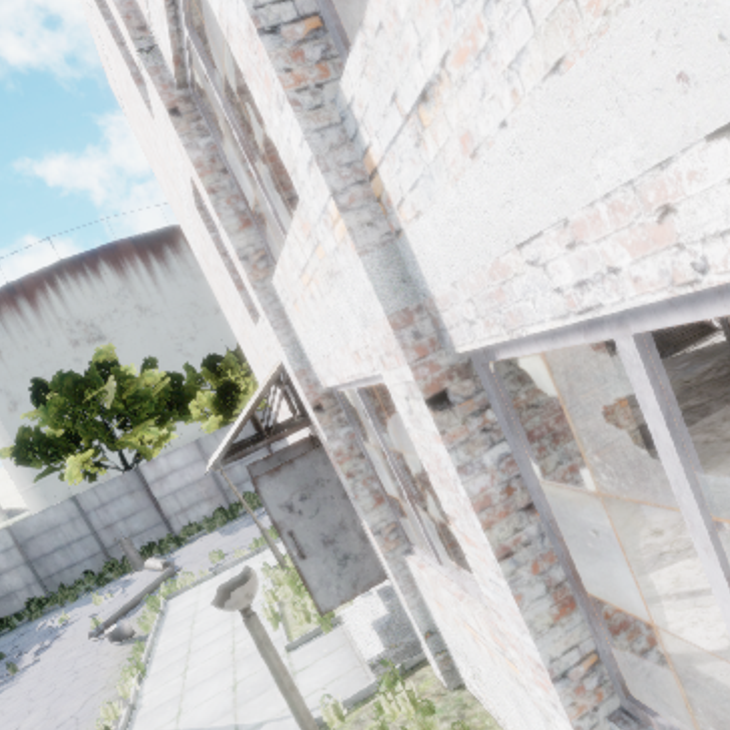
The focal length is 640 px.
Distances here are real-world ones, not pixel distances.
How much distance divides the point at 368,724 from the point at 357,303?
255 inches

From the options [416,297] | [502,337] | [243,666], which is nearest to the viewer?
[502,337]

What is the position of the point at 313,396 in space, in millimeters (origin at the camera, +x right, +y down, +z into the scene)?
(-555, 397, 7597)

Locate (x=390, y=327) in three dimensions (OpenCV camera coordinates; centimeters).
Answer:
(14, -17, 320)

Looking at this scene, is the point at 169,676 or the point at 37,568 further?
the point at 37,568

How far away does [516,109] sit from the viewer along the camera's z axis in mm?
1852

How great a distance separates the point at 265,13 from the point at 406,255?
4.02ft

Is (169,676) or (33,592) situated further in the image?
(33,592)

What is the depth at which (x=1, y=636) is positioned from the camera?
2637cm

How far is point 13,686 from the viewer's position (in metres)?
17.9

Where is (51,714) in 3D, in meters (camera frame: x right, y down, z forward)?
(-6.68, 7.59, 14.08)

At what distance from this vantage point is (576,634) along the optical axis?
325 centimetres

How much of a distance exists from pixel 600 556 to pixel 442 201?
2096 millimetres

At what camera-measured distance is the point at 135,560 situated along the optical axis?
2680 cm

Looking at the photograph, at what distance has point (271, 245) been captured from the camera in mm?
7538

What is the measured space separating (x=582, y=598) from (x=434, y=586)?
352 centimetres

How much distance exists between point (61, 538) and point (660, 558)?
30428 millimetres

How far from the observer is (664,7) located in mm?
1260

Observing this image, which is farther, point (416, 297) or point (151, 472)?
point (151, 472)

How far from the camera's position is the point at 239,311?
42.2 ft

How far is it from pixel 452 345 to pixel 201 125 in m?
5.56

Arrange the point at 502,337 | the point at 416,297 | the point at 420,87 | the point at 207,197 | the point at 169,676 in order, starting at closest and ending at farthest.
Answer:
the point at 420,87 < the point at 502,337 < the point at 416,297 < the point at 207,197 < the point at 169,676

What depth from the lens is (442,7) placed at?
2.01 metres
